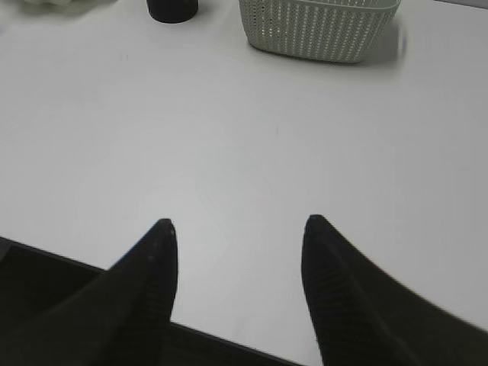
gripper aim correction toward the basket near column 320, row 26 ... right by 10.4 cm and up by 4.2 cm
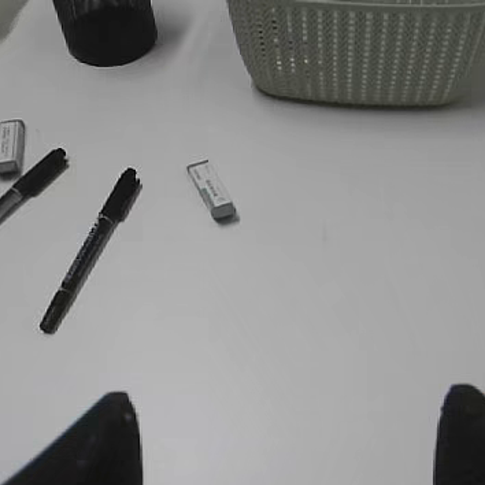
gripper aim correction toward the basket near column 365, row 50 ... right by 5.9 cm and up by 3.9 cm
